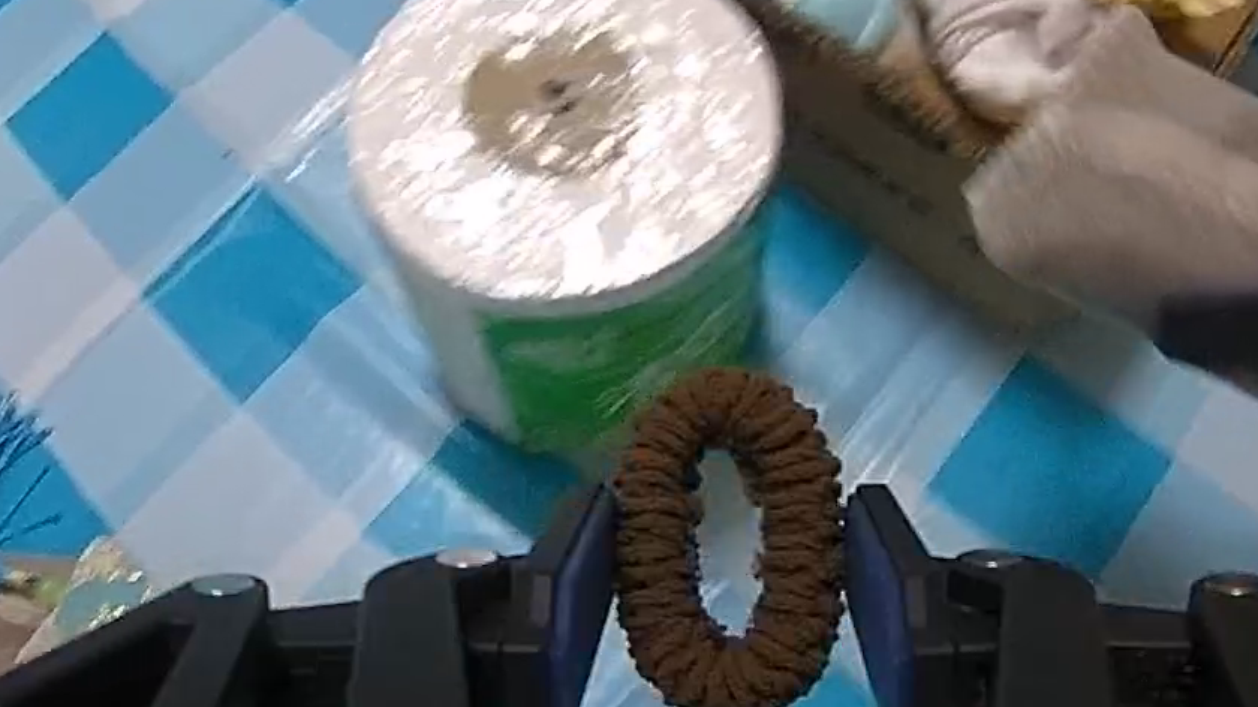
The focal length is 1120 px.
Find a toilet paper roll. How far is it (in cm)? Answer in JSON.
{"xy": [566, 120], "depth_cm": 24.5}
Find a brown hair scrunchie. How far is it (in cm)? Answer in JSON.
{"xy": [716, 674], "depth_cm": 14.7}
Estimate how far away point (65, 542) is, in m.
0.287
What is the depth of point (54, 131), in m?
0.359
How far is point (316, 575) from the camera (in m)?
0.288
